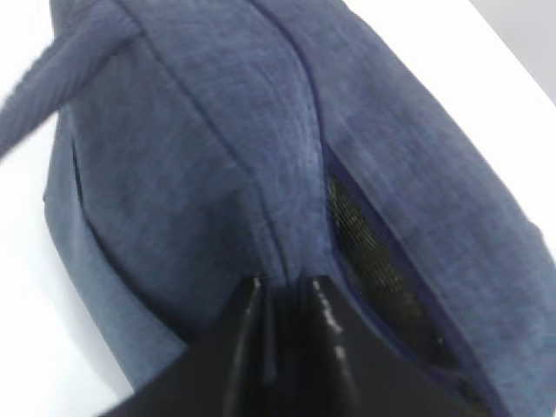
### How far back from the lens is the surface at <154, 162>, in cm? Digits only.
12.5

### Camera-to-surface at <317, 318> range, in cm? Digits only.
9.5

### Calculate the distance from the surface at <151, 207> to the surface at <16, 68>. (Unit: cm) Digits only.
23.7

### distance camera the surface at <129, 174>
(Unit: cm) Digits only.
13.2

